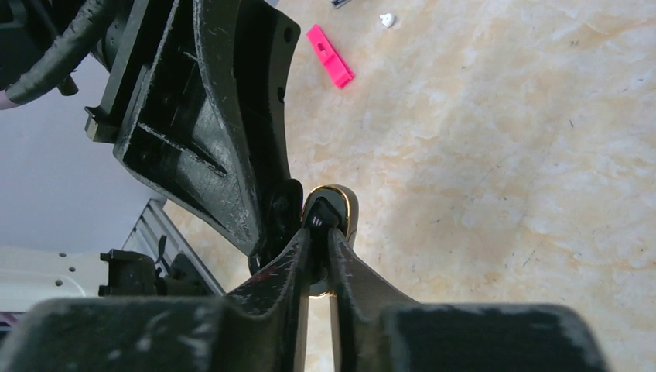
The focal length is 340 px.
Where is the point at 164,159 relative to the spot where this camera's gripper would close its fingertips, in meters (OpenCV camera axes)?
(-0.077, -0.035, 0.015)

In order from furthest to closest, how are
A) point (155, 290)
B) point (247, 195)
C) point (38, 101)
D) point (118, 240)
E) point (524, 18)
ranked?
1. point (118, 240)
2. point (38, 101)
3. point (155, 290)
4. point (524, 18)
5. point (247, 195)

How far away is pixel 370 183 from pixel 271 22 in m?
0.250

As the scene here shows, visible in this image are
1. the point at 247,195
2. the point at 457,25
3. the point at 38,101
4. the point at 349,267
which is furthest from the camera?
the point at 38,101

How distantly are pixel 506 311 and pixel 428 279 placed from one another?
305 mm

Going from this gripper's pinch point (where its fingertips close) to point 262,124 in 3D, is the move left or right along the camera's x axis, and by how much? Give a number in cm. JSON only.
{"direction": "left", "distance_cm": 2.9}

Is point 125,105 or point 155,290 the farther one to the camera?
point 155,290

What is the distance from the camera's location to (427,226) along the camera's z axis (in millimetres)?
337

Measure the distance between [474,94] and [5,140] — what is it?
697 millimetres

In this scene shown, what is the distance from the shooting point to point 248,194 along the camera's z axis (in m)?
0.141

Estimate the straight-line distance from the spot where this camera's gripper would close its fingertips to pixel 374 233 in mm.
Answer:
231

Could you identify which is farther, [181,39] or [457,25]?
[457,25]

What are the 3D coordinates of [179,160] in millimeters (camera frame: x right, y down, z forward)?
(-71, -13, 160)

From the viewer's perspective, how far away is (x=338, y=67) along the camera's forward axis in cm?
47.9

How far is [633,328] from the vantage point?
0.746ft

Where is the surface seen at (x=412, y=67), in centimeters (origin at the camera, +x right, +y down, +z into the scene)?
(10.5, -15.1, 41.5)

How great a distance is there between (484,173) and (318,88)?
28.6 centimetres

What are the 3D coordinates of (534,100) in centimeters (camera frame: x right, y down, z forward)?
(19.6, -8.3, 31.5)

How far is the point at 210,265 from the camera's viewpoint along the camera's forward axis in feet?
1.723

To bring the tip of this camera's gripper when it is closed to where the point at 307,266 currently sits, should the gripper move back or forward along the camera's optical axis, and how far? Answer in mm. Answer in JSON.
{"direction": "back", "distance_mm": 19}

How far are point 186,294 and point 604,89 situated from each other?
539 mm

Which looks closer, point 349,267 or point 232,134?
point 349,267

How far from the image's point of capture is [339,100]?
47.4cm

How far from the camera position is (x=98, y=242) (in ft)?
2.249

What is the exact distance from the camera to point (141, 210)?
72.0 cm

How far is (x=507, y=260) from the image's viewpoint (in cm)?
28.5

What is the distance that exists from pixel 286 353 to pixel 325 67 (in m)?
0.477
